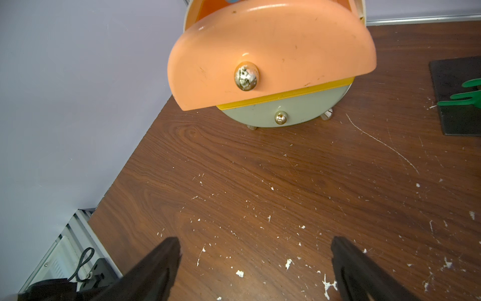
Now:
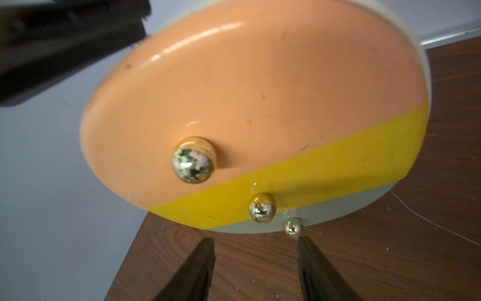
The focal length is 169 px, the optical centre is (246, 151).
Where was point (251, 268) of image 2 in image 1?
[244, 151]
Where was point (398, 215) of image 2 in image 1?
[344, 126]
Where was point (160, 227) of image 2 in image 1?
[170, 127]
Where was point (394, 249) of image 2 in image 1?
[336, 142]
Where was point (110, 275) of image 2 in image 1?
[123, 158]
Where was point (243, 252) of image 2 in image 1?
[240, 143]
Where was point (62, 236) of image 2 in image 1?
[89, 113]
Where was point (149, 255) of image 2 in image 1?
[161, 145]
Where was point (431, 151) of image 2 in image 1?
[377, 93]
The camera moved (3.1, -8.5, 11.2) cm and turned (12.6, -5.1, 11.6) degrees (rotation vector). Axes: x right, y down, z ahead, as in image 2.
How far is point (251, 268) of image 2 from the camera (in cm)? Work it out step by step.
Same point in image 1: (244, 151)
Lens distortion: small, but non-square pixels can throw off triangulation
Estimated depth ≈ 25.4 cm
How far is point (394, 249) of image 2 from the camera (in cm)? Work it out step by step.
Same point in image 1: (336, 142)
Lens distortion: small, but non-square pixels can throw off triangulation
Estimated depth ≈ 18.5 cm
